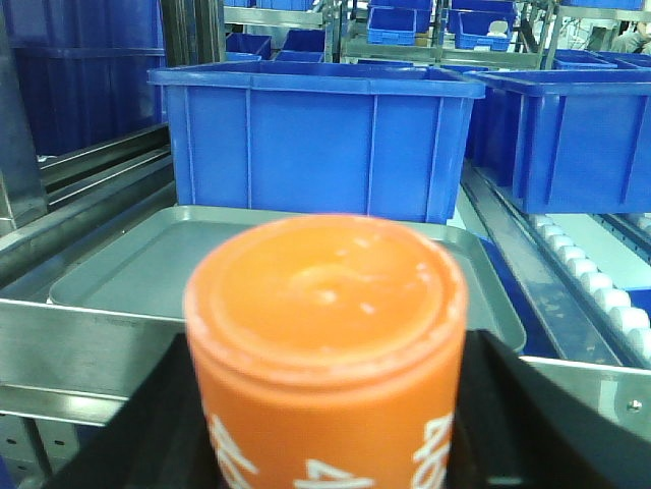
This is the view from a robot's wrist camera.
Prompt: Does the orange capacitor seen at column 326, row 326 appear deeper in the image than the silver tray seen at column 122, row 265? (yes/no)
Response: No

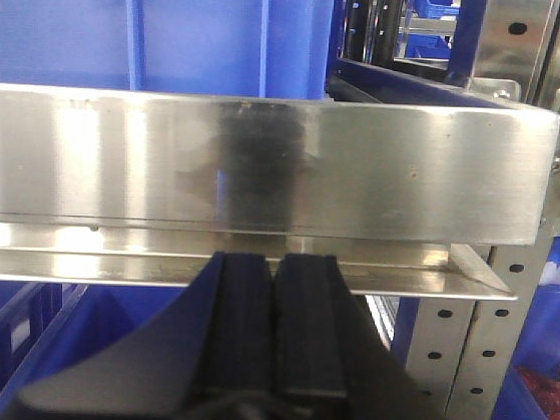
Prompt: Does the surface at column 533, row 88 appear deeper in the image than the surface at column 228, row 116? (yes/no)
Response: Yes

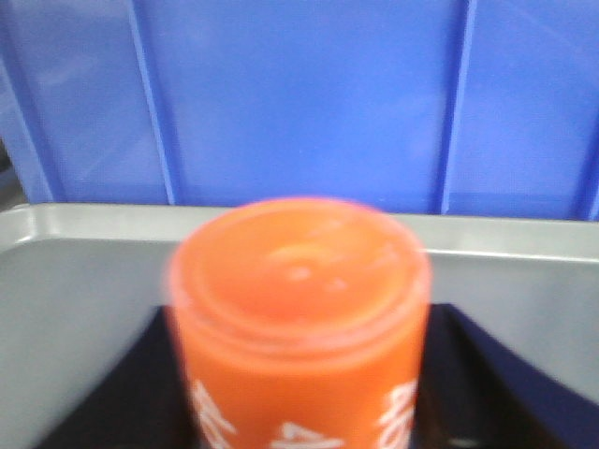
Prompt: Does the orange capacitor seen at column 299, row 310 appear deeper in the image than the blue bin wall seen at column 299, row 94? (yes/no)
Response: No

